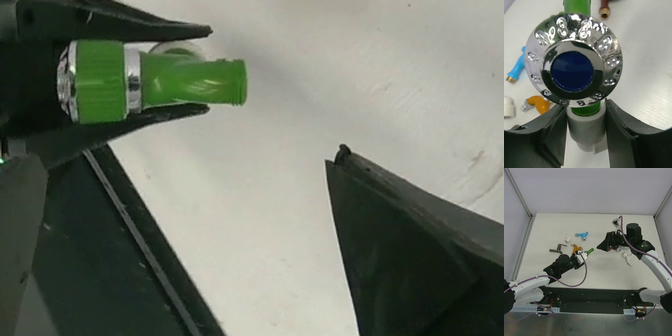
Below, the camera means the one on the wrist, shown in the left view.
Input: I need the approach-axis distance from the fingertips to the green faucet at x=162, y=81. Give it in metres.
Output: 0.069
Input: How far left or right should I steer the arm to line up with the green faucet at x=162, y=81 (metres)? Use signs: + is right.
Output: -0.011
